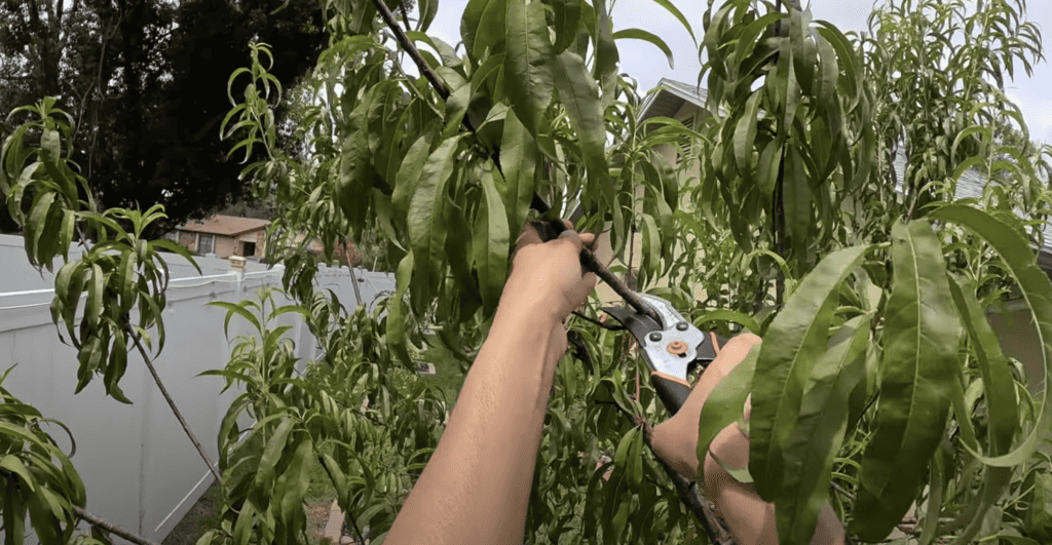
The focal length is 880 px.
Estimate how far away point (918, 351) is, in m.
0.42
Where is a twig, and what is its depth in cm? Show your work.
Pixel: (173, 403)
Endpoints: (125, 326), (218, 479)
Size in the image = √((218 − 125)² + (479 − 326)²) = 179 px
Real size ≈ 22.0 cm
Distance = focal length × real size ÷ size in the image = 880 × 22.0 ÷ 179 = 108.2 cm
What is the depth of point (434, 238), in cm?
61.9
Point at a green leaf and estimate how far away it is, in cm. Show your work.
Pixel: (791, 363)
Endpoints: (757, 492), (839, 250)
Size in the image = √((839 − 757)² + (492 − 250)²) = 256 px
Real size ≈ 12.7 cm
Distance = focal length × real size ÷ size in the image = 880 × 12.7 ÷ 256 = 43.7 cm
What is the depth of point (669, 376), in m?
0.72
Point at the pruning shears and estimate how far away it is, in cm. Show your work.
Pixel: (652, 328)
Endpoints: (550, 220), (690, 390)
Size in the image = √((690 − 550)² + (390 − 220)²) = 220 px
Real size ≈ 18.5 cm
Distance = focal length × real size ÷ size in the image = 880 × 18.5 ÷ 220 = 74.0 cm
